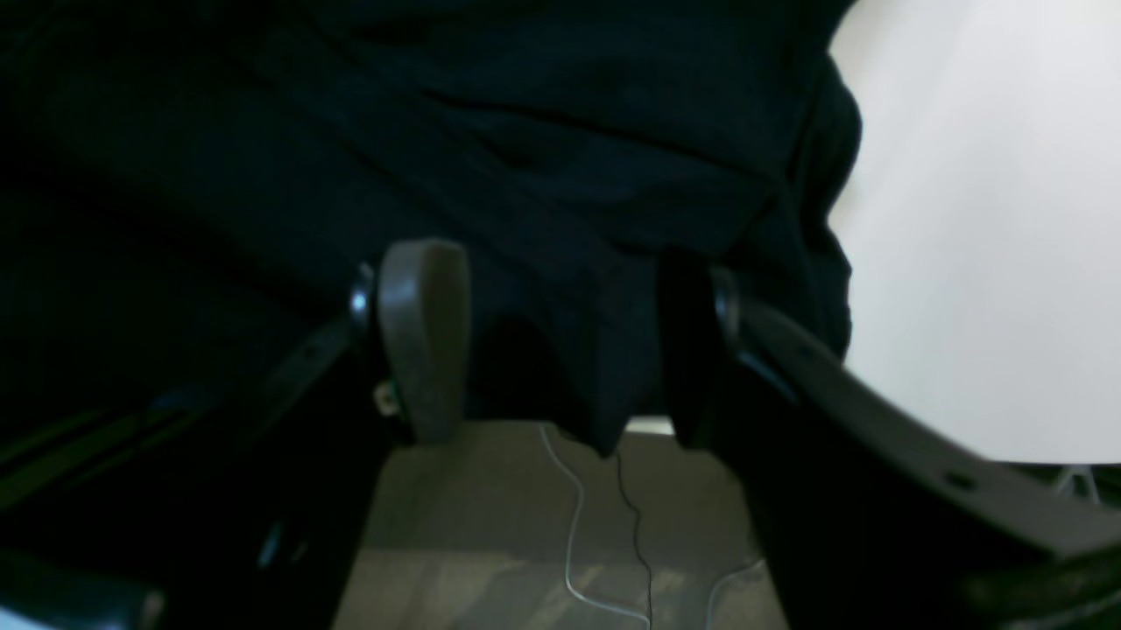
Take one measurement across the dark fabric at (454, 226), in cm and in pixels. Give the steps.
Real size ~ 23.1 cm
Edges: (59, 226), (827, 226)
Size in the image = 827 - 59 = 768 px
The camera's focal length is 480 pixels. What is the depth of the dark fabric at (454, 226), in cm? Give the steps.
Distance from the camera = focal length * real size / size in the image = 480 * 23.1 / 768 = 14.4 cm
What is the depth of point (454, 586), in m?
0.947
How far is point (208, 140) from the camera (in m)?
0.131
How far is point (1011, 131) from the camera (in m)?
0.209
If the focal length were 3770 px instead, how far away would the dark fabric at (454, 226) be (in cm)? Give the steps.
Distance from the camera = focal length * real size / size in the image = 3770 * 23.1 / 768 = 113.4 cm
